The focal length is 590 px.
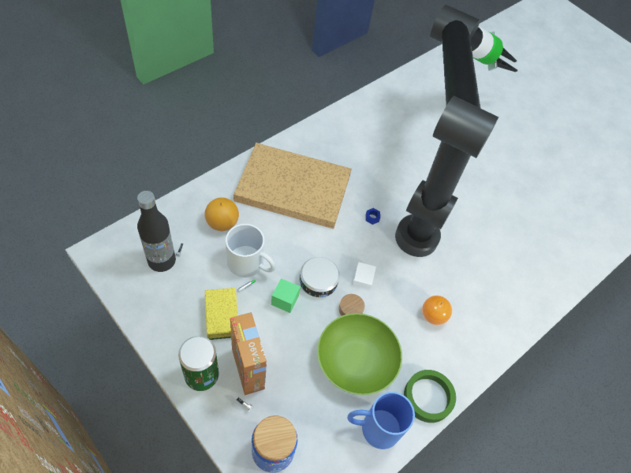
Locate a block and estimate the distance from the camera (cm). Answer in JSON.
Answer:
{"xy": [364, 275], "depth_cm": 127.1}

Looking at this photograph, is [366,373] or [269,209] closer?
[366,373]

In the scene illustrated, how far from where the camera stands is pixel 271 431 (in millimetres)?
996

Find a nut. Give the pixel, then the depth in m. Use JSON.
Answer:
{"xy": [372, 219], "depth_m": 1.356}

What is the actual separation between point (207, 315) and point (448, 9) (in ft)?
2.75

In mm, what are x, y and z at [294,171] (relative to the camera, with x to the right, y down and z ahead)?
(-50, -155, 1395)

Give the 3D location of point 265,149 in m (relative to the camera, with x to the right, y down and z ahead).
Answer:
(-0.122, -0.212, 1.422)

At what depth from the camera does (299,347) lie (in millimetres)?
1191

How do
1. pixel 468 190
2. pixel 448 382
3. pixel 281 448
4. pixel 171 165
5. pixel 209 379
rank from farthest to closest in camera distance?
pixel 171 165 → pixel 468 190 → pixel 448 382 → pixel 209 379 → pixel 281 448

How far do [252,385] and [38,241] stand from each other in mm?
1375

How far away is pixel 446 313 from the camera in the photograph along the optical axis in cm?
120.6

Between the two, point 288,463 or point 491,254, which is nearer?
point 288,463

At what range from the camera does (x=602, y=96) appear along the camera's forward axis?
1.68 metres

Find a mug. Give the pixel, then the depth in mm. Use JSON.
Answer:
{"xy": [388, 416], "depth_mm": 1129}

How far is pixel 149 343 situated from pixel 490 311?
0.72 meters

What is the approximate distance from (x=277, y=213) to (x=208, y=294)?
0.27 metres

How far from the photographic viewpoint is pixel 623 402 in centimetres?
200.3

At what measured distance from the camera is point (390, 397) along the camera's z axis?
106.5cm

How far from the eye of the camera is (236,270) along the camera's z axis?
1.25 meters

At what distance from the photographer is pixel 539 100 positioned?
5.410 feet
